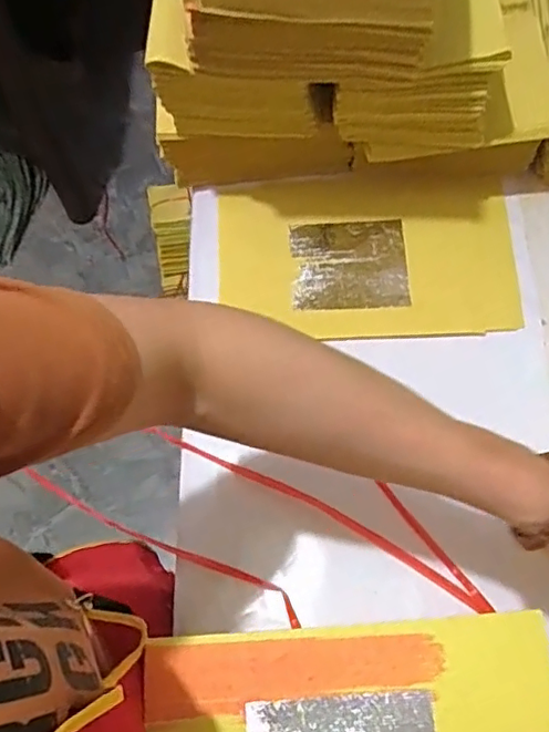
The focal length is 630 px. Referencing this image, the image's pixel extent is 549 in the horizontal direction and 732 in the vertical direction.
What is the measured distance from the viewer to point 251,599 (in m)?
0.454

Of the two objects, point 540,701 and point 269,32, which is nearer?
point 540,701

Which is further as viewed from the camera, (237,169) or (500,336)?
(237,169)

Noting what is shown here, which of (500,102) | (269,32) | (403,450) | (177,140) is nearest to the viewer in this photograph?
(403,450)

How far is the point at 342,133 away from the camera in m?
0.552

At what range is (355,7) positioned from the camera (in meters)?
0.420

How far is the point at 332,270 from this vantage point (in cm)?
57.6

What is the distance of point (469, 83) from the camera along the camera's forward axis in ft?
1.640

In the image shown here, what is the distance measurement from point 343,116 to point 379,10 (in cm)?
11.2

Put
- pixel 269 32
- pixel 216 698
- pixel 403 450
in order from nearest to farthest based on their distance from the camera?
1. pixel 403 450
2. pixel 216 698
3. pixel 269 32

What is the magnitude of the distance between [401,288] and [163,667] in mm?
366

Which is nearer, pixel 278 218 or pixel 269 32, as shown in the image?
pixel 269 32

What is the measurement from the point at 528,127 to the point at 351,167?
0.156 metres

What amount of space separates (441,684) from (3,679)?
9.32 inches

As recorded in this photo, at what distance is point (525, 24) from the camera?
22.53 inches

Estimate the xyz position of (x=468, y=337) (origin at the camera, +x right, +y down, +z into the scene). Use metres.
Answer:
(0.168, -0.023, 0.541)

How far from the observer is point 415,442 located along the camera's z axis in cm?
31.1

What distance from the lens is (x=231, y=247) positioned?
23.78 inches

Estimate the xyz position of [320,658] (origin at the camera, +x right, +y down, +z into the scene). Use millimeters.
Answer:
(27, 169, 347)

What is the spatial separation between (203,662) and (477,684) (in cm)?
15.7

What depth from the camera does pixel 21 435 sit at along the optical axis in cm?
23.2

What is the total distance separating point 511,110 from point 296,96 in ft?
0.571

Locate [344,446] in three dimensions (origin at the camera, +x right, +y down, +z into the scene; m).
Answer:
(0.036, 0.041, 0.311)
